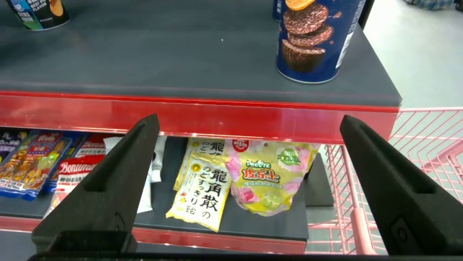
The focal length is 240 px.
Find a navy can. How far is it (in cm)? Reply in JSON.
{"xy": [317, 25], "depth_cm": 19.2}
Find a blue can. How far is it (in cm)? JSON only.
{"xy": [273, 13], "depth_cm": 33.9}
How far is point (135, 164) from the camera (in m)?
0.101
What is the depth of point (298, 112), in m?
0.225
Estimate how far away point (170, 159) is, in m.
0.689
